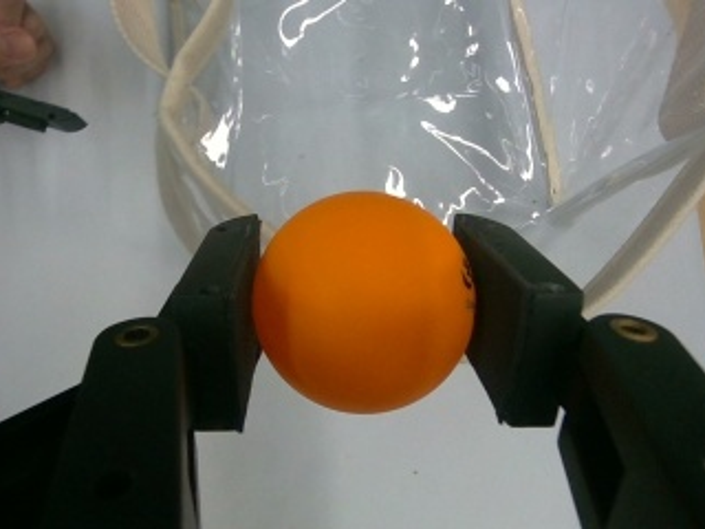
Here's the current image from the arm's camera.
Question: Can you tell if the open bag @ (386, 122) is closer to the camera than the orange ball @ (364, 316)? (Y/N)
Answer: N

Question: Please determine how far apart the orange ball @ (364, 316) and the open bag @ (386, 122) are. Answer in a sentence.
Answer: It comes to 0.276 metres.

Question: Is the point at (241, 494) or the point at (391, 283) the nearer one? Answer in a sentence.
Answer: The point at (391, 283) is closer.

Question: What's the depth of the point at (413, 42) in this frame? Tell me briefly.
Answer: 0.341 metres from the camera.

Question: Range to the point at (538, 408)? Answer in a sentence.
Answer: The camera is 0.084 metres from the point at (538, 408).

